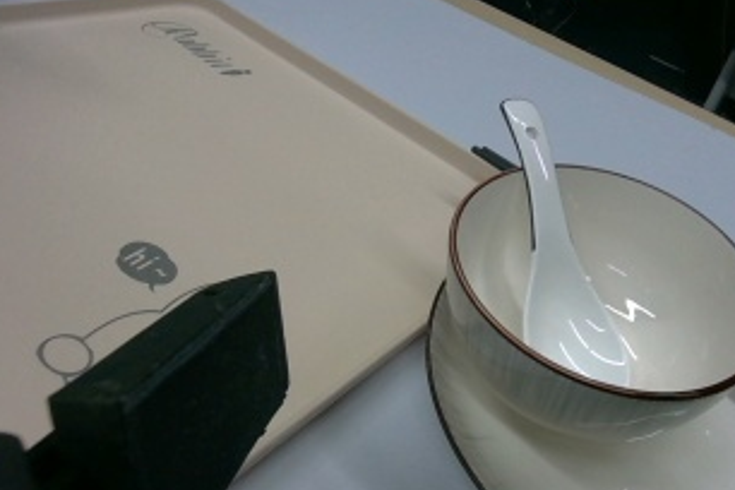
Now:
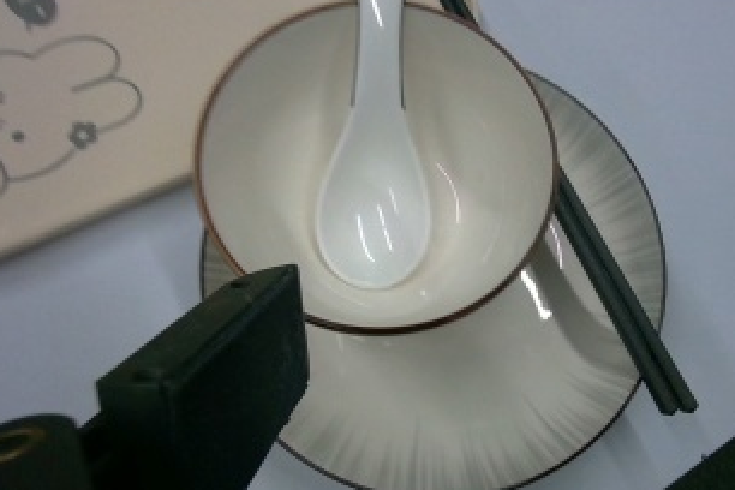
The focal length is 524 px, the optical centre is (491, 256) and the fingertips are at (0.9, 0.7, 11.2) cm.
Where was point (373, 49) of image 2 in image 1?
[543, 199]
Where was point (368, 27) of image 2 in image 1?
[536, 183]
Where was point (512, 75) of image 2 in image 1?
[662, 200]
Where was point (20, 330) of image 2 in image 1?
out of view
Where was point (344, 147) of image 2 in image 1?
[534, 283]
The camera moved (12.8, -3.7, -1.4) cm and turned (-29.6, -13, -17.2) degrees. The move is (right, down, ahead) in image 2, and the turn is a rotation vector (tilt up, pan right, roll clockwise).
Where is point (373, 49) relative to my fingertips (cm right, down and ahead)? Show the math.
Same point in image 1: (543, 199)
Lens distortion: small
Without the rotation = (543, 199) rotated by (29.6, 13, 17.2) degrees = (763, -85)
Shift in x = 763 − 373 = 390 px
Pixels from centre = 763 − 491 = 272 px
Depth = (focal length × move right − pixels from centre × move ahead) ÷ shift = (524 × 12.8 − 272 × (-1.4)) ÷ 390 = (6707.2 − (-380.8)) ÷ 390 = 7088 ÷ 390 = 18.2 cm
Right of the camera = (x − centre x) × depth ÷ focal length = (373 − 491) × 18.2 ÷ 524 = -4.1 cm
Down from the camera = (y − centre y) × depth ÷ focal length = (49 − 256) × 18.2 ÷ 524 = -7.2 cm
Offset = (right, down, depth) − fingertips = (-4.1, -7.2, 18.2) − (0.9, 0.7, 11.2) = (-5.0, -7.9, 7.0) cm
Would closing now pinch that exact spot? no
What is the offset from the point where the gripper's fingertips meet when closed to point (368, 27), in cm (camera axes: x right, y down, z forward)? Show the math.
Same point in image 1: (536, 183)
Lens distortion: small
Without the rotation = (536, 183) rotated by (29.6, 13, 17.2) degrees = (764, -112)
Shift in x = 764 − 368 = 396 px
Pixels from centre = 764 − 491 = 273 px
Depth = (focal length × move right − pixels from centre × move ahead) ÷ shift = (524 × 12.8 − 273 × (-1.4)) ÷ 396 = (6707.2 − (-382.2)) ÷ 396 = 7089.4 ÷ 396 = 17.9 cm
Right of the camera = (x − centre x) × depth ÷ focal length = (368 − 491) × 17.9 ÷ 524 = -4.2 cm
Down from the camera = (y − centre y) × depth ÷ focal length = (27 − 256) × 17.9 ÷ 524 = -7.8 cm
Offset = (right, down, depth) − fingertips = (-4.2, -7.8, 17.9) − (0.9, 0.7, 11.2) = (-5.1, -8.5, 6.7) cm
Would closing now pinch that exact spot? no
